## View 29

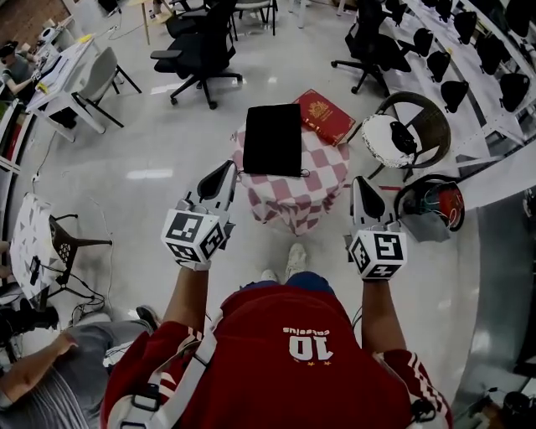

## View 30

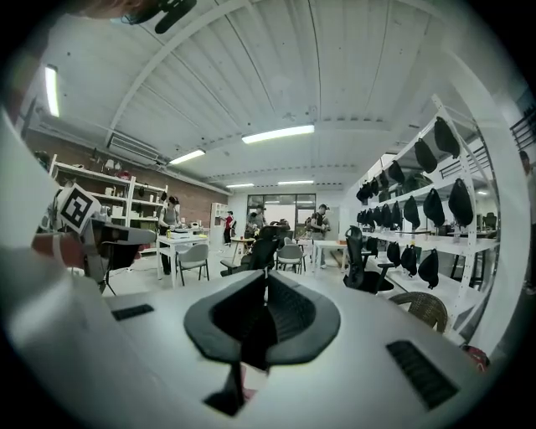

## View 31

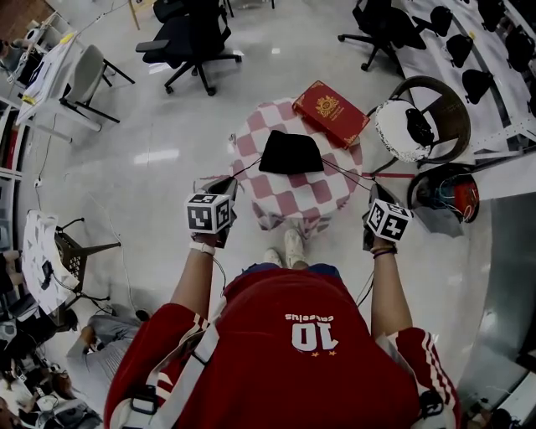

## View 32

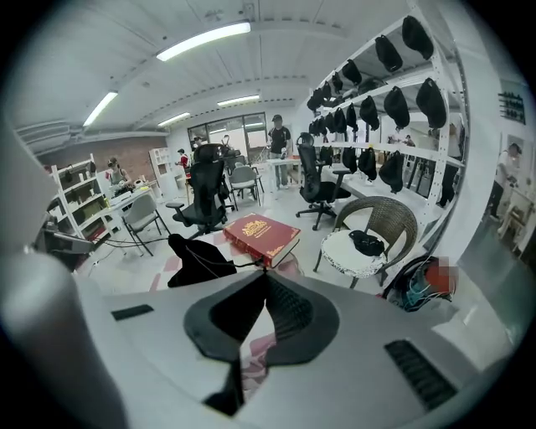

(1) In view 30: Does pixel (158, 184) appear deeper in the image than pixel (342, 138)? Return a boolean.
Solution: true
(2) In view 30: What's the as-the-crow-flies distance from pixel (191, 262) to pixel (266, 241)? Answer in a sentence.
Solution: It's about 1.27m.
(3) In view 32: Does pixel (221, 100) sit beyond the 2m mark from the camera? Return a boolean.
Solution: true
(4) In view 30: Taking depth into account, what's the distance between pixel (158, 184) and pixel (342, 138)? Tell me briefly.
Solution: Roughly 5.25m.
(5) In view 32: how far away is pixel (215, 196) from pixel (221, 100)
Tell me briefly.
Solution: Approximately 3.84m.
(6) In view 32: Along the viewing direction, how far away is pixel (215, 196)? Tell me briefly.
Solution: Somewhere near 1.29m.
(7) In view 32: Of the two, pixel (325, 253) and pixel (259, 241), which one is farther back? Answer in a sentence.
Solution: Pixel (325, 253), it's more distant.
